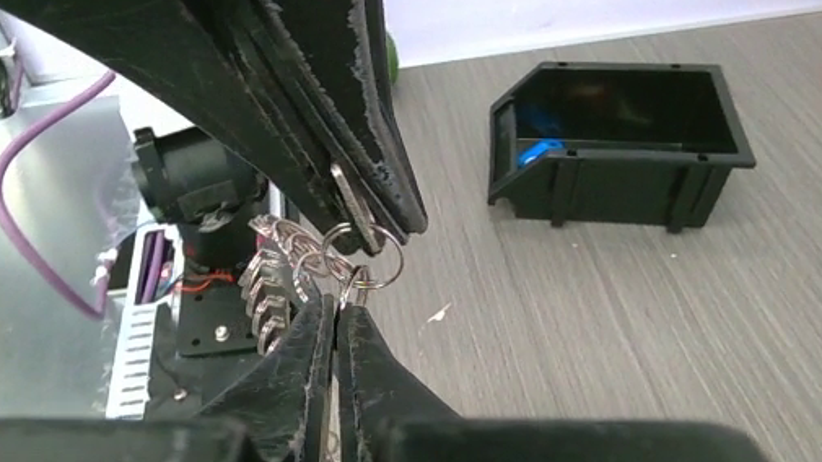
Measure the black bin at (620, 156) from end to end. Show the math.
Actual span ≈ 18.8 cm
Endpoints: (491, 144), (750, 150)
Apparent span = sqrt((750 - 491)^2 + (150 - 144)^2) = 259 px
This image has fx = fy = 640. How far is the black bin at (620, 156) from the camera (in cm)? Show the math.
Depth = focal length * actual span / apparent span = 640 * 18.8 / 259 = 46.5 cm
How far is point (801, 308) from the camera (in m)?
0.444
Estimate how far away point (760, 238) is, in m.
0.486
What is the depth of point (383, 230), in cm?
14.1
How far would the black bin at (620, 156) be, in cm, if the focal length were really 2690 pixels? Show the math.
Depth = focal length * actual span / apparent span = 2690 * 18.8 / 259 = 195.3 cm
